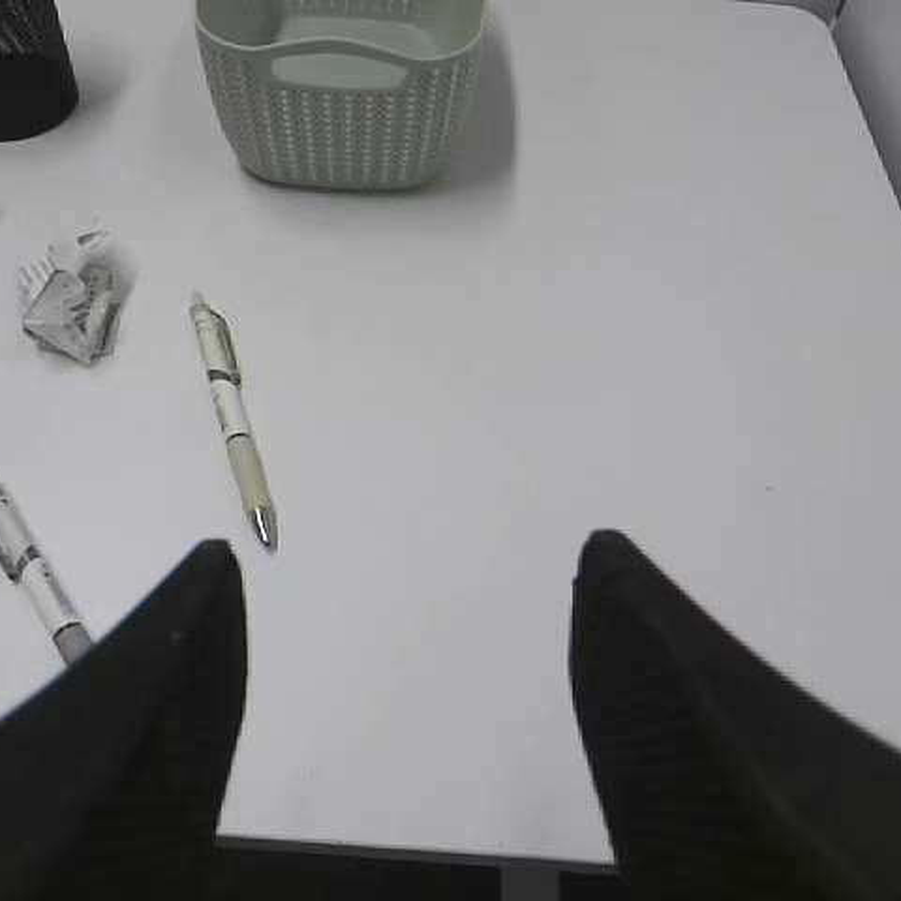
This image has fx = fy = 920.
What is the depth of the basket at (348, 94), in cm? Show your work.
Actual size: about 13.1 cm
Opposite edges: (213, 94), (472, 94)
Size in pixels = 472 - 213 = 259 px
Depth = focal length * actual size / size in pixels = 920 * 13.1 / 259 = 46.5 cm
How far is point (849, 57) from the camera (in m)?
0.640
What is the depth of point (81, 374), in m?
0.429
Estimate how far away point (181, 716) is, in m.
0.090
